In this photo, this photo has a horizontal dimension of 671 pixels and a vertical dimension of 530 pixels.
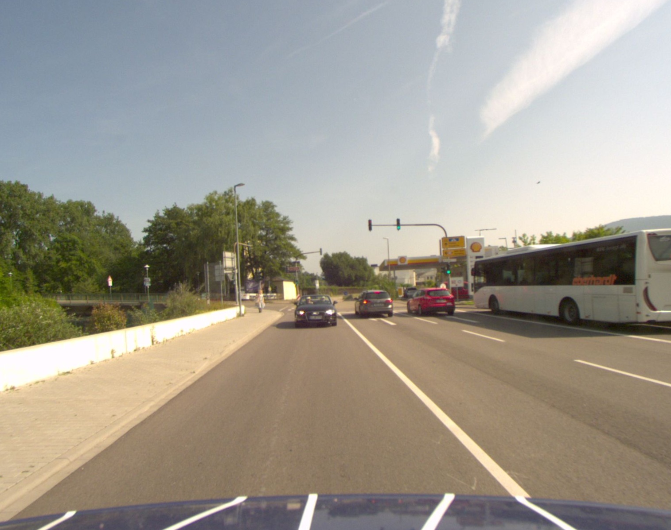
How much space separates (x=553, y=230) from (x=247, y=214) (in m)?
36.8

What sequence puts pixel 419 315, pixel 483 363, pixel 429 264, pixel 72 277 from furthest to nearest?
pixel 72 277
pixel 429 264
pixel 419 315
pixel 483 363

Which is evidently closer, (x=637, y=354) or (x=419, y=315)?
(x=637, y=354)

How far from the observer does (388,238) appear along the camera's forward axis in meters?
54.9

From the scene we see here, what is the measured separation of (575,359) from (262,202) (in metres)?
57.8

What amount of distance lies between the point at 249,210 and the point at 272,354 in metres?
49.8

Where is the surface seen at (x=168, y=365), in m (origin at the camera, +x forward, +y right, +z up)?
(8.52, -3.70, -2.22)

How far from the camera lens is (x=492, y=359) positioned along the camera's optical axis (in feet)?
29.7

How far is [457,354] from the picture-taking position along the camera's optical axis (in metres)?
9.77

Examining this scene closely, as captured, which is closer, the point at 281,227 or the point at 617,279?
the point at 617,279

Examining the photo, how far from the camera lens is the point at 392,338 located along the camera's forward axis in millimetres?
13189

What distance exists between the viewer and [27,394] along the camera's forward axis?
6.38m

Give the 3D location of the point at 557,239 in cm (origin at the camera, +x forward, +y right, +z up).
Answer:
(4049, 2123, 236)

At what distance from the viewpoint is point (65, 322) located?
30.6ft

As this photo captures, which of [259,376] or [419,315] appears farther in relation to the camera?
[419,315]

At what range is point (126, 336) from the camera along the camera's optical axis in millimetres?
9842

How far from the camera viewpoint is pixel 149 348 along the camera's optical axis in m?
11.2

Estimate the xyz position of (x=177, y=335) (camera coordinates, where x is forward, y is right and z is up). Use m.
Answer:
(13.48, -5.48, -2.45)

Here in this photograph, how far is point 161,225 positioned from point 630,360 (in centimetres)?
6587

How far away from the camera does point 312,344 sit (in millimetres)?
12113

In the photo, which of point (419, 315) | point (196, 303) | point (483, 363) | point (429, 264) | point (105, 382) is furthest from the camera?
point (429, 264)

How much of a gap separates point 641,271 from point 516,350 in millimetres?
4740

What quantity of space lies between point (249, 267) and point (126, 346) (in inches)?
1943
